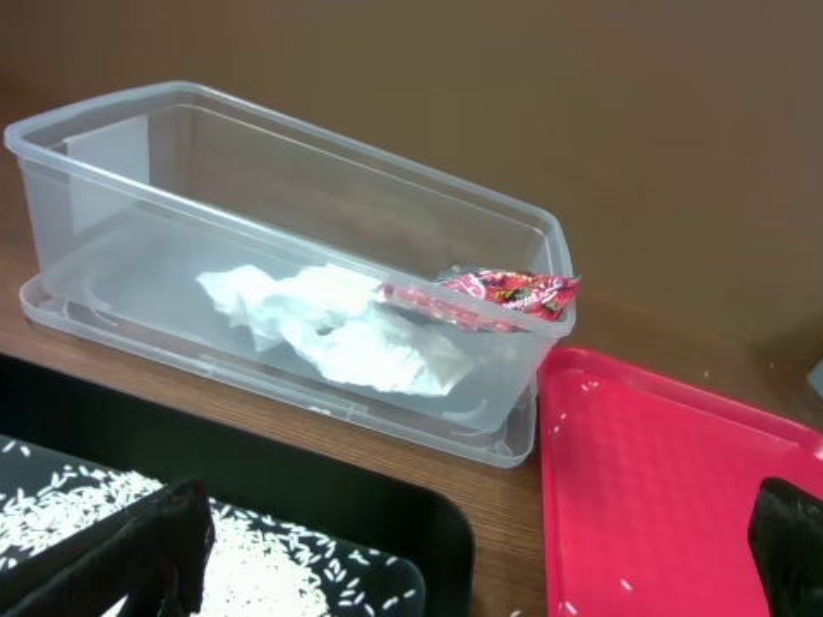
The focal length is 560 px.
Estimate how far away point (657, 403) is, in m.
0.472
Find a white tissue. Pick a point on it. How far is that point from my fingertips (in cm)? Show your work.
Where the fingertips would meet: at (480, 506), depth ≈ 9.5 cm
White tissue: at (316, 311), depth ≈ 31.5 cm
Ahead = object depth − fingertip depth = 31.5 − 9.5 = 22.0 cm
Right of the fingertips ≈ -9.5 cm
Down from the fingertips ≈ -3.3 cm
Distance = √(ahead² + right² + down²) = √(22.0² + (-9.5)² + (-3.3)²) = 24.2 cm
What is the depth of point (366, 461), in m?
0.316
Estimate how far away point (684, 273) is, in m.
0.618
